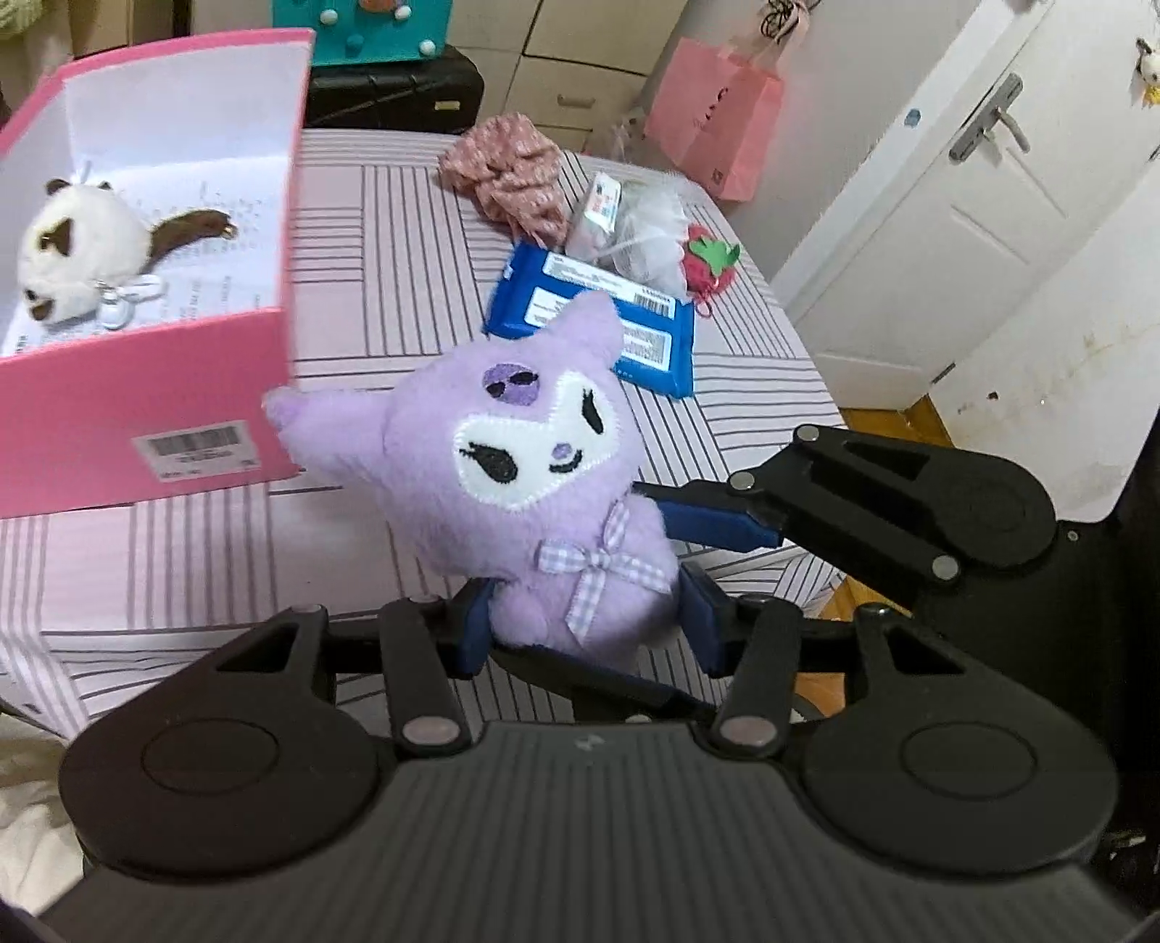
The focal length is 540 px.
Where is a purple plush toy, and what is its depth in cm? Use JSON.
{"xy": [505, 456], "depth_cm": 12.9}
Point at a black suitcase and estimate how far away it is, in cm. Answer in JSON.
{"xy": [436, 96], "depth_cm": 76.5}
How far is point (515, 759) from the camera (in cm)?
5.3
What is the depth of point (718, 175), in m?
0.889
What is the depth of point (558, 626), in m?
0.131
